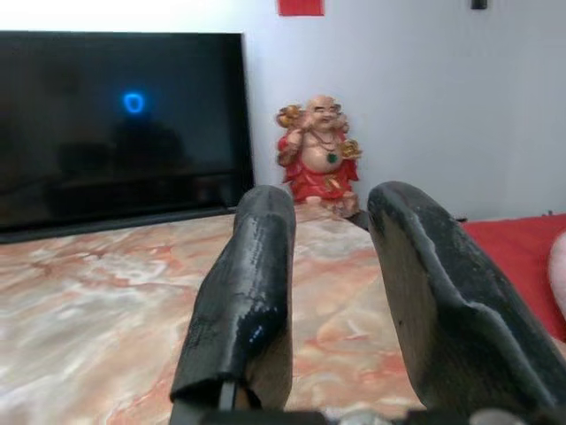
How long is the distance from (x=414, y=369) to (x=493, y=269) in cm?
3.0

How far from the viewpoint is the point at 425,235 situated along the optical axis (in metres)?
0.068

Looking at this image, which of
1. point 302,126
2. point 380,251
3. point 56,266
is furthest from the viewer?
point 302,126

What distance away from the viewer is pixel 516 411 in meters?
0.061

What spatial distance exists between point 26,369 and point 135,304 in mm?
134

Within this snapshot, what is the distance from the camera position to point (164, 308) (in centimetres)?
45.6

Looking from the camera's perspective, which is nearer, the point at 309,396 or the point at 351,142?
the point at 309,396

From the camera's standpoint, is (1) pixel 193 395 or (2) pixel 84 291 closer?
(1) pixel 193 395

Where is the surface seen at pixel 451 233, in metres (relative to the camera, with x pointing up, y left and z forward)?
(-0.004, -0.033, 0.068)

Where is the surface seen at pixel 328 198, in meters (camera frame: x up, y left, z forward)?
(0.041, -0.169, 1.304)

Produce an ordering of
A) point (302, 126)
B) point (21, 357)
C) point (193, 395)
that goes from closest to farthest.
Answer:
point (193, 395), point (21, 357), point (302, 126)

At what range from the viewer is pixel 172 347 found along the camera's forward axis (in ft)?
1.230

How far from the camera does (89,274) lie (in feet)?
1.906

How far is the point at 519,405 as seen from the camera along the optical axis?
0.061 m

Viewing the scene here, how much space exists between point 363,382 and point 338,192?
104.3cm

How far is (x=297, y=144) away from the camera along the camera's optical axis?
1244 mm

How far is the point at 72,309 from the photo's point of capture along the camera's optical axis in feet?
1.543

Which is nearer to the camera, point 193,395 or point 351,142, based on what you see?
point 193,395

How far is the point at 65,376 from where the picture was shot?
34.2cm

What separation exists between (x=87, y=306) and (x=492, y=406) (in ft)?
1.678

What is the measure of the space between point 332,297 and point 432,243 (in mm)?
405

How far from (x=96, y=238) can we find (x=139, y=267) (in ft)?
0.843

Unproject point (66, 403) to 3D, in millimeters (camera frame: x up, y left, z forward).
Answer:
(-167, 187, 309)
